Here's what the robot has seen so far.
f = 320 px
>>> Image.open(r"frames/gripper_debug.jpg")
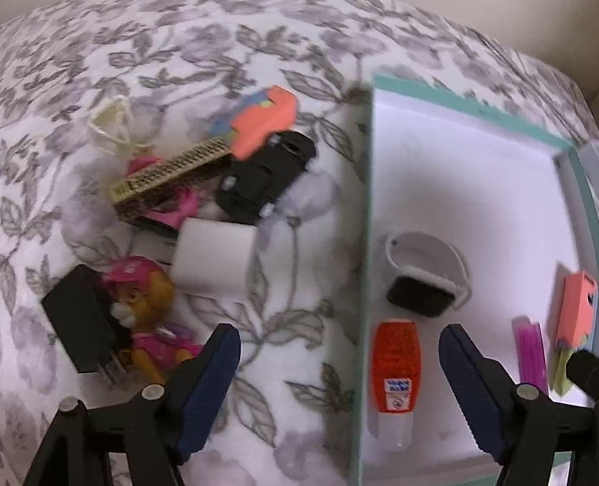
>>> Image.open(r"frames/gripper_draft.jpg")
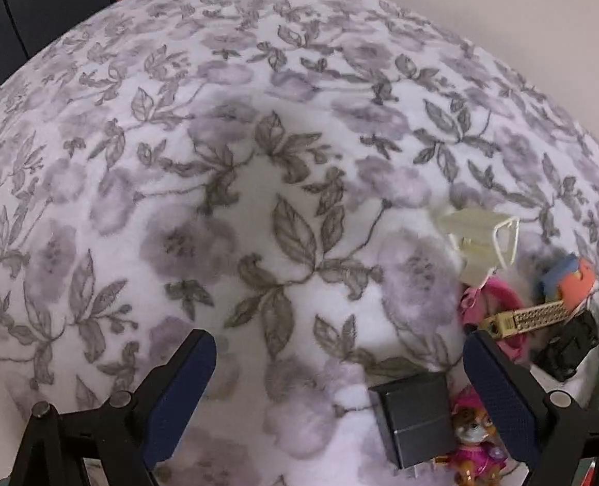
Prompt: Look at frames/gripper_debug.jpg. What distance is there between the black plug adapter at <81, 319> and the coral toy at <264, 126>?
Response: ~168 mm

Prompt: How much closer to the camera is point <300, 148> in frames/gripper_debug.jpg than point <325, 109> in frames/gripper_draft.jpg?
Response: 73 mm

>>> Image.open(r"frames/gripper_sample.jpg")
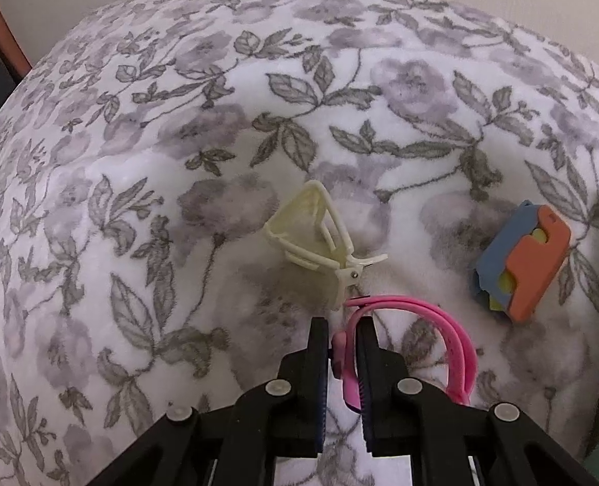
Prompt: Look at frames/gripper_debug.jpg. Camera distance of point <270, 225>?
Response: ~204 mm

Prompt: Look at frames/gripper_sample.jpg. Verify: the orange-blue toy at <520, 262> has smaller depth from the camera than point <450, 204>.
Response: Yes

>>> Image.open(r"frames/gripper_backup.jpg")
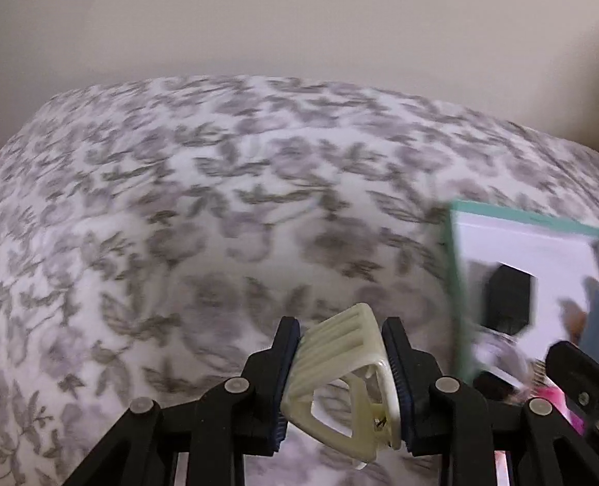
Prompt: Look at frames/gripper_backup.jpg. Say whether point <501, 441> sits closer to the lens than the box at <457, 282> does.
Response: Yes

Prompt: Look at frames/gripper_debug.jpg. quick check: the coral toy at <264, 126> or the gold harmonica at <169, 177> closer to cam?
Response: The gold harmonica

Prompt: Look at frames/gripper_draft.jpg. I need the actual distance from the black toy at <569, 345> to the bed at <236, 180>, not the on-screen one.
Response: ~286 mm

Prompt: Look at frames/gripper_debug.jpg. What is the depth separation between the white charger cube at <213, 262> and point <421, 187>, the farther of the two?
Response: ~56 mm

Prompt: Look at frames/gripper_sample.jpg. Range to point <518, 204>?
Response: ~166 mm

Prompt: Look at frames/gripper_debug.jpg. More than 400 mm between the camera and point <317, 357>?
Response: No

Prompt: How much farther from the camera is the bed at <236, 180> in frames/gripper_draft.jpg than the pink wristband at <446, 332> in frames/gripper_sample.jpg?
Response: 119 mm

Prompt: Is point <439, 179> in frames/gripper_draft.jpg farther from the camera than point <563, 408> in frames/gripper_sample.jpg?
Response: Yes

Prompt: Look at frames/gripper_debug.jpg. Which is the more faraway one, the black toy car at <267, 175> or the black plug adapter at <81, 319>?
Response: The black toy car

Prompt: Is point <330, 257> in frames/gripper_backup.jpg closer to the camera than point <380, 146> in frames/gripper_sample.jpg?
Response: No

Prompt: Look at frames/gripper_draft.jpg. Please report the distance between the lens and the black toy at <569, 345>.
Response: ~163 mm

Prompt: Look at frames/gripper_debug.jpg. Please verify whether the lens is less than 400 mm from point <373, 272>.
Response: Yes

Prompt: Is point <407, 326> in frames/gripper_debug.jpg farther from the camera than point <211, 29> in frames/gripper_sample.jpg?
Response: No

